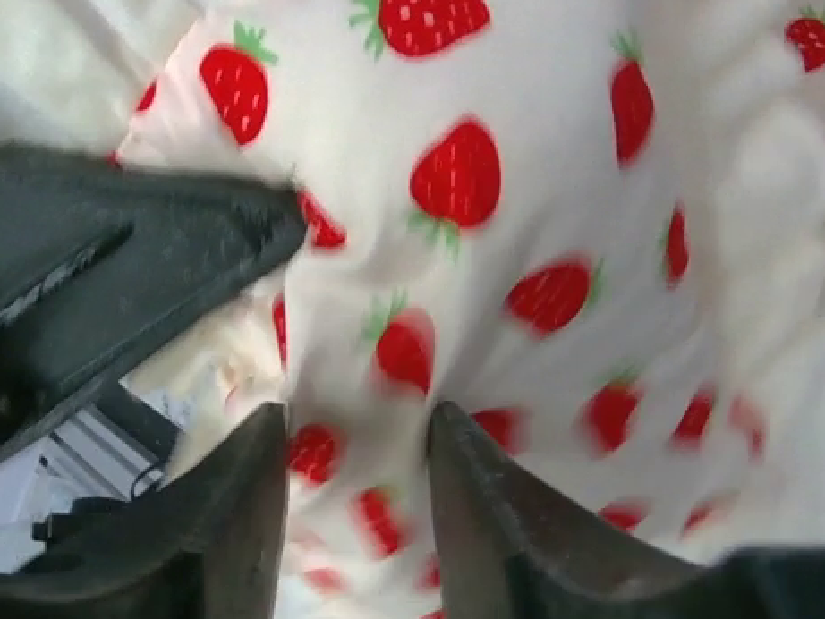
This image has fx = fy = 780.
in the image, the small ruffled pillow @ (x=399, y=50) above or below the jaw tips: above
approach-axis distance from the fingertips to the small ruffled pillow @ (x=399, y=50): 5 centimetres
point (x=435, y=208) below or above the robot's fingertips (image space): above
